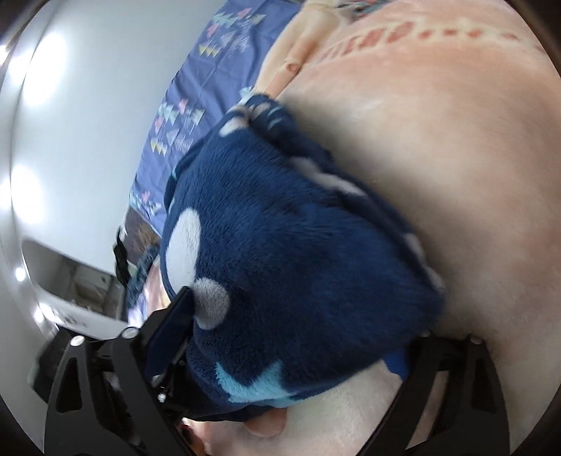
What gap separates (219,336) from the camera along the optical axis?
8.8cm

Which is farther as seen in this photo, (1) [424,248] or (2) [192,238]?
(2) [192,238]

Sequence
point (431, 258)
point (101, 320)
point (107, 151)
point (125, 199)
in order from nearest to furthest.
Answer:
point (431, 258), point (107, 151), point (125, 199), point (101, 320)

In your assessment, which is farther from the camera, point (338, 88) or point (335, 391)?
point (338, 88)

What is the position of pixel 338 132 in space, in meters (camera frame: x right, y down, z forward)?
(0.043, -0.069, 0.139)

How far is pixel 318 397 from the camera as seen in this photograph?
93 millimetres

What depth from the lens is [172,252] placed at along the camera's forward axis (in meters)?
0.133

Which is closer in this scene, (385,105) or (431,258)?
(431,258)

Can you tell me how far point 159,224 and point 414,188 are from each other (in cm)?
130.7

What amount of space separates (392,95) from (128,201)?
1.639m

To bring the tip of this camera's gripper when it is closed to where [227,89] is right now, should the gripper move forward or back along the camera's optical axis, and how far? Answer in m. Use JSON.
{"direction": "forward", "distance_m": 0.719}

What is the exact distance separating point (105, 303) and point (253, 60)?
4.141m

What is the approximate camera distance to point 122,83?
0.827 meters

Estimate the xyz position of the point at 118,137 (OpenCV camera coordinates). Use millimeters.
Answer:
(-1021, -588, 1020)

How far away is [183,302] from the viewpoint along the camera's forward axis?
0.304ft

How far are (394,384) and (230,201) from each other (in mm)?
113

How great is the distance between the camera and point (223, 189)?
4.22 inches

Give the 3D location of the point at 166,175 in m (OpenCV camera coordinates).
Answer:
(-0.616, -0.296, 1.066)

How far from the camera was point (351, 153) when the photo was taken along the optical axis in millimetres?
123

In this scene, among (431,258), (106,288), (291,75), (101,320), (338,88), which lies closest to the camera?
(431,258)

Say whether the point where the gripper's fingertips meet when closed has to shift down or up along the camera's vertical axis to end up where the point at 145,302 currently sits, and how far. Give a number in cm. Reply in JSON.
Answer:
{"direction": "down", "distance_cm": 31.1}

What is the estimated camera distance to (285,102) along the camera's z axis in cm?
24.6

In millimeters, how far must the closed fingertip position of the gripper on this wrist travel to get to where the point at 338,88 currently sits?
164

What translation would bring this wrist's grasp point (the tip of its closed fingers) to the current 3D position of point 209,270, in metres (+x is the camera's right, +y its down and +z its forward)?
(-0.034, -0.017, -0.031)

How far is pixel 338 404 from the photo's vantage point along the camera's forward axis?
80 mm

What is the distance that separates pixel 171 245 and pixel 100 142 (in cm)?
152.2
